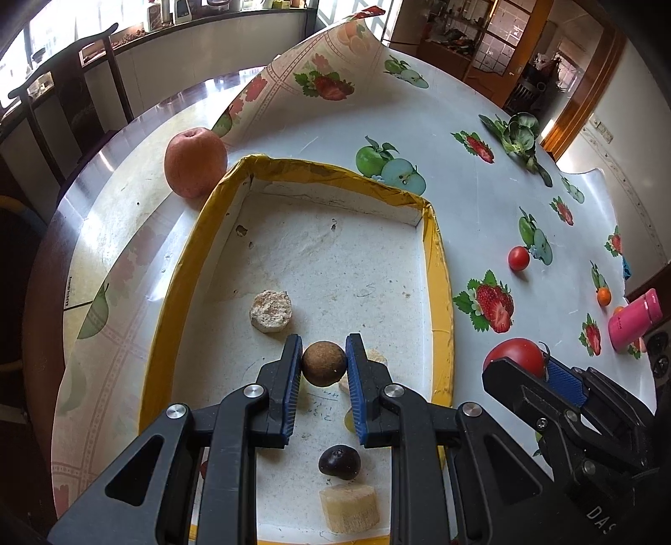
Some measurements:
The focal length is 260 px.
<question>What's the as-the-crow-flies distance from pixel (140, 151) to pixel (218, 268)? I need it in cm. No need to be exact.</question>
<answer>31cm</answer>
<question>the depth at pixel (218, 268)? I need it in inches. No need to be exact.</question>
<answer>8in</answer>
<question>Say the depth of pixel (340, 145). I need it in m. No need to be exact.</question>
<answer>0.29m</answer>
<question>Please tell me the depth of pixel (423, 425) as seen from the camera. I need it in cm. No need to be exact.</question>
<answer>6cm</answer>
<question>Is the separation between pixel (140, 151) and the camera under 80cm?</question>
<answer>yes</answer>
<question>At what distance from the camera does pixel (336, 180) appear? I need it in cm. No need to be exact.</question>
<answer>23cm</answer>
